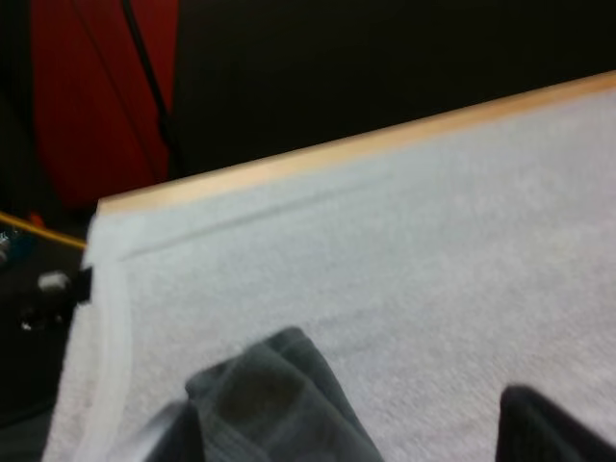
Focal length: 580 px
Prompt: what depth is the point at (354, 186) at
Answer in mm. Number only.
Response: 679

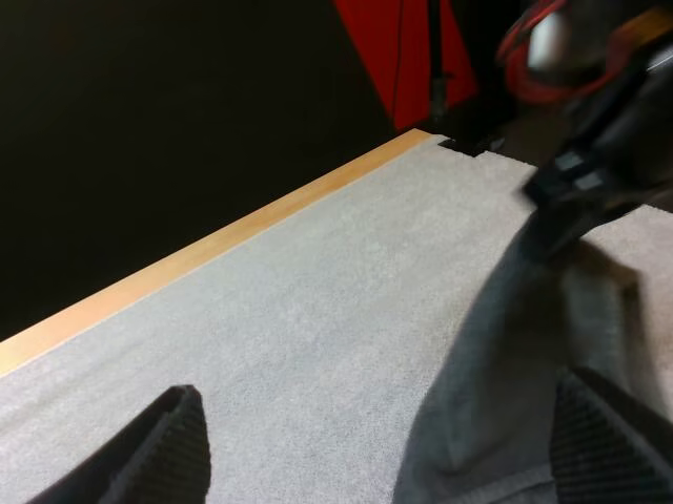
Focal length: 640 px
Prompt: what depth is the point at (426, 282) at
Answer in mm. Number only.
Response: 644

